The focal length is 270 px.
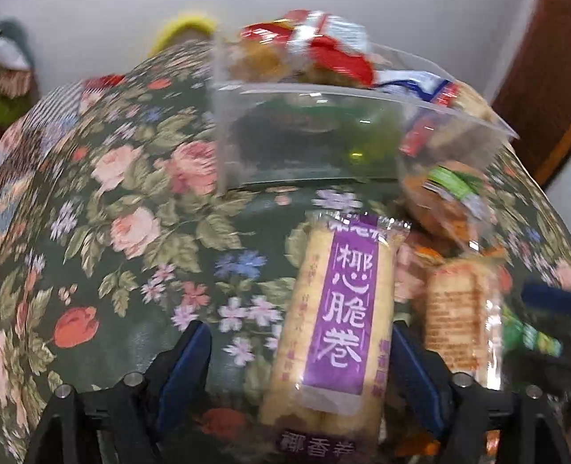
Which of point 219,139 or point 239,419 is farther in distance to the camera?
point 219,139

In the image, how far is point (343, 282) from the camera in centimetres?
10.8

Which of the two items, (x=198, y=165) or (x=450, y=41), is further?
(x=450, y=41)

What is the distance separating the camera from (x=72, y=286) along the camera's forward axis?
11.9 cm

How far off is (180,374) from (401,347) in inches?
3.12

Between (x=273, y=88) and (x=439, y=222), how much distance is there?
0.108 m

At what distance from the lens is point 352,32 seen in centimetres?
17.1

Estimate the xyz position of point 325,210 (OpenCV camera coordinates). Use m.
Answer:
(0.025, -0.013, 0.166)

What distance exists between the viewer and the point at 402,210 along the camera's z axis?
0.570 ft

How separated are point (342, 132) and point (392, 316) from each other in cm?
10.9

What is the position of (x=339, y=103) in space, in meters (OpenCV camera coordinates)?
(0.029, -0.071, 0.136)

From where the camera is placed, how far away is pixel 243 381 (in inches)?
4.12

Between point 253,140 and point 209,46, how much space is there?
361 mm

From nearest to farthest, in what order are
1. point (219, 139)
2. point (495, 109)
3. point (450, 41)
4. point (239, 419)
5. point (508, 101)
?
1. point (239, 419)
2. point (219, 139)
3. point (450, 41)
4. point (508, 101)
5. point (495, 109)

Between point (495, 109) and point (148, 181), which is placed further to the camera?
point (495, 109)

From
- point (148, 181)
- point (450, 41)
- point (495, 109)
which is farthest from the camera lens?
point (495, 109)

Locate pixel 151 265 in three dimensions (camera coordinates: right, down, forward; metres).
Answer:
(-0.076, 0.018, 0.140)

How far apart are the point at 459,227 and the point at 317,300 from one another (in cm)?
8.3

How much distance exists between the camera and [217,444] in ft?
0.271

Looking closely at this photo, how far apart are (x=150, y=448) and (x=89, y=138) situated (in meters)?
0.260

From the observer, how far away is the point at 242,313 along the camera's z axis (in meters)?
0.125

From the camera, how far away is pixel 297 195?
0.574ft

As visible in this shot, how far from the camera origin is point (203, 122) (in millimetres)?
221
